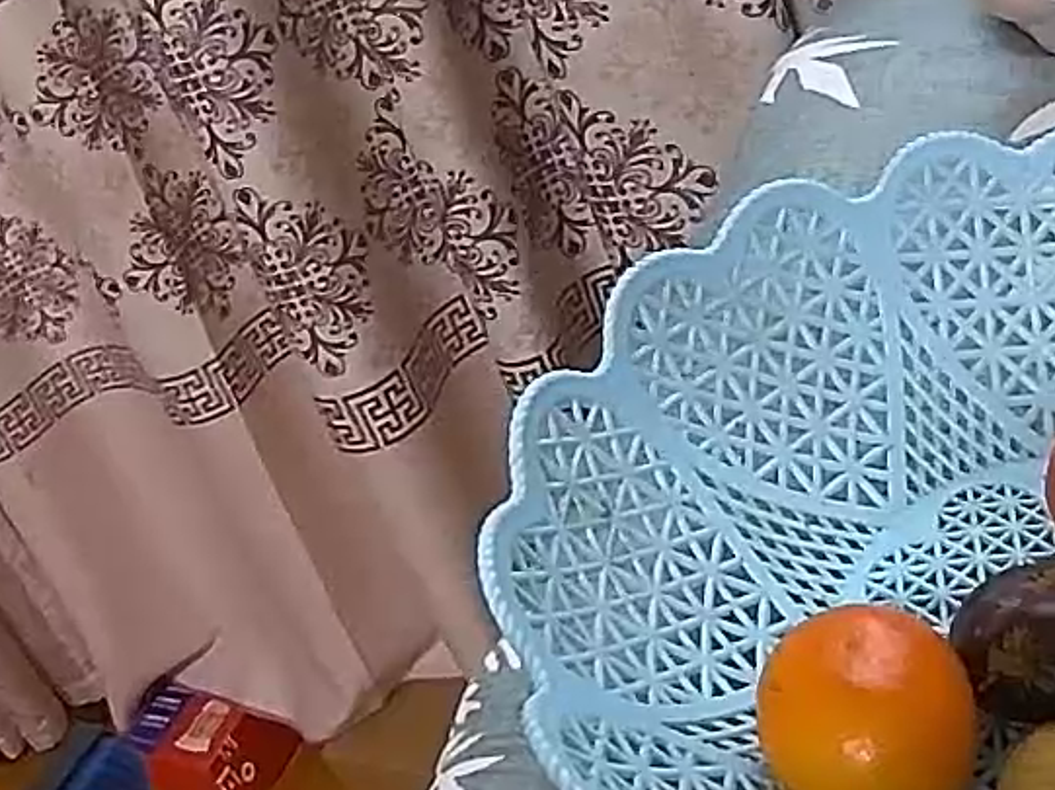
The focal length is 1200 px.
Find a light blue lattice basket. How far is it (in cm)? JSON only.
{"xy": [823, 404], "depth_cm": 27.1}
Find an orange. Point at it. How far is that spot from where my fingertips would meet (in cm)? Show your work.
Where the fingertips would meet: pixel (618, 716), depth ≈ 13.1 cm
Orange: pixel (866, 722), depth ≈ 18.5 cm
Ahead = object depth - fingertip depth = 18.5 - 13.1 = 5.4 cm
Right of the fingertips ≈ 4.0 cm
Down from the fingertips ≈ 1.6 cm
Straight-line distance = √(ahead² + right² + down²) = √(5.4² + 4.0² + 1.6²) = 6.9 cm
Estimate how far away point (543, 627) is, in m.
0.198
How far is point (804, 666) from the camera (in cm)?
19.4
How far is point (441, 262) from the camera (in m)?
0.819
